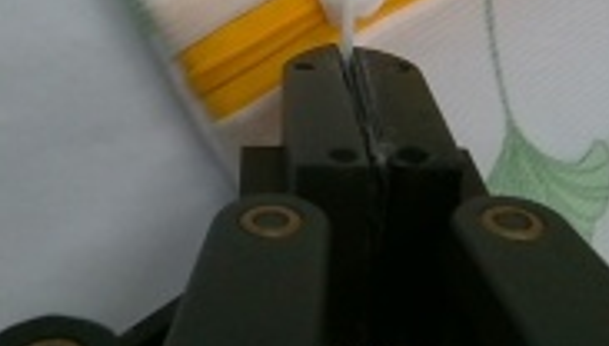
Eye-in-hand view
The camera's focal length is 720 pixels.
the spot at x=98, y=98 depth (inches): 4.6
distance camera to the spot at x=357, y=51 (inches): 4.3
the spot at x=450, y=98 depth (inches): 5.4
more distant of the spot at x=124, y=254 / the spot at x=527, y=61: spot at x=527, y=61
